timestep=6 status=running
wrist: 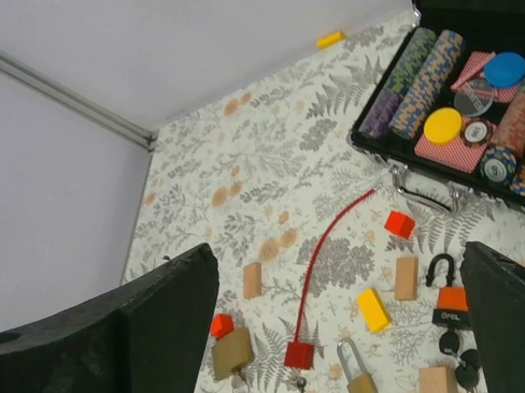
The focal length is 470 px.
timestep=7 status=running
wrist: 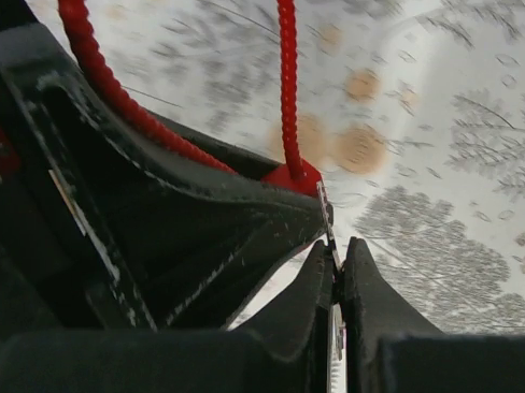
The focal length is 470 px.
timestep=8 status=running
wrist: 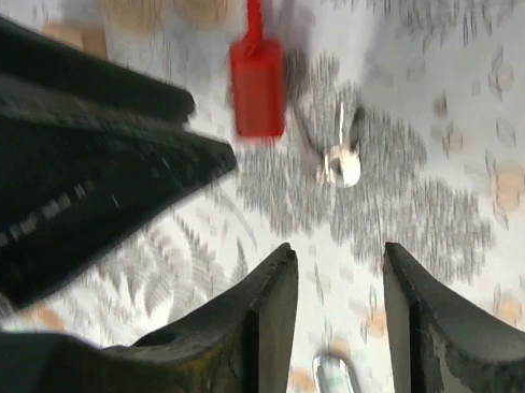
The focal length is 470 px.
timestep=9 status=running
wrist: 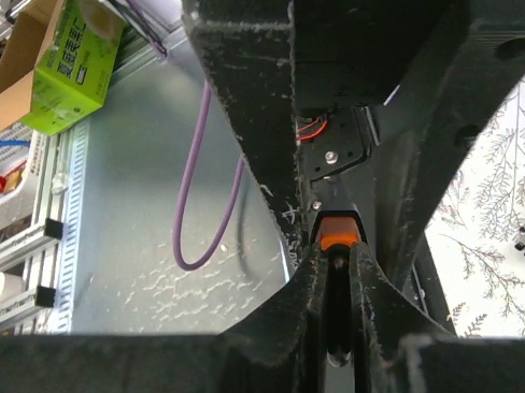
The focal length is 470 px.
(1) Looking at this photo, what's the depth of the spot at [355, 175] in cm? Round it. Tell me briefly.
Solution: 48 cm from the camera.
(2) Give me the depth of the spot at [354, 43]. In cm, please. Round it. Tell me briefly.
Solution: Its depth is about 12 cm.
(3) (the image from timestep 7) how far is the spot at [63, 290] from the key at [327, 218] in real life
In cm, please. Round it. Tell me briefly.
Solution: They're about 10 cm apart.
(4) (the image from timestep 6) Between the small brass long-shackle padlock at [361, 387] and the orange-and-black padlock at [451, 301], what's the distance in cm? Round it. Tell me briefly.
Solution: 14 cm or so.
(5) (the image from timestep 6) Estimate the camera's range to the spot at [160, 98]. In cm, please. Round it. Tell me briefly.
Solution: Roughly 104 cm from the viewpoint.
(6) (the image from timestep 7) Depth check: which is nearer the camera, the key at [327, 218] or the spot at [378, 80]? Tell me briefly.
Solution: That's the key at [327, 218].
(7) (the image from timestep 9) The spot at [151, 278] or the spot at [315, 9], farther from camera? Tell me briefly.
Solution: The spot at [151, 278], by depth.
